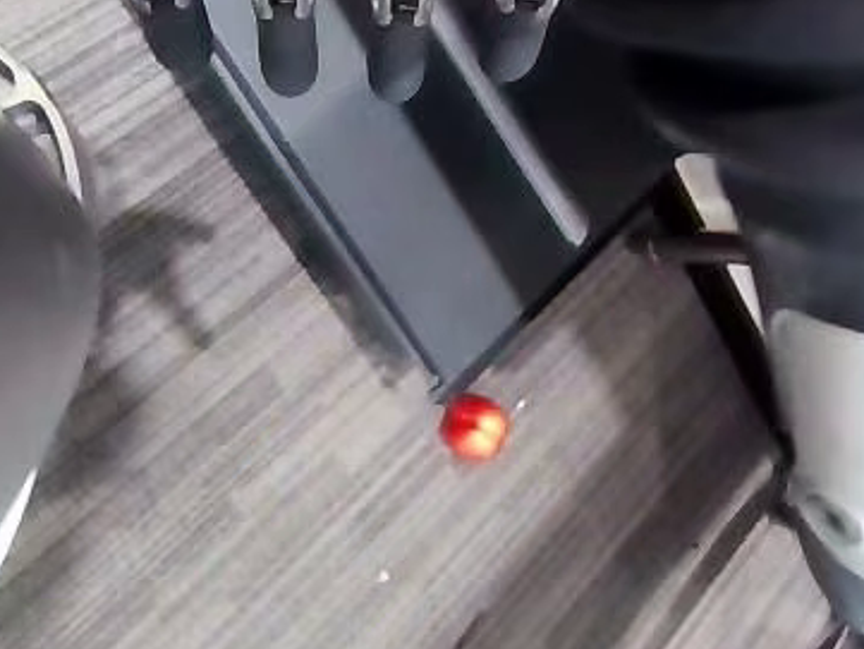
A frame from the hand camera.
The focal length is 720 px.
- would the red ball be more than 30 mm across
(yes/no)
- Yes.
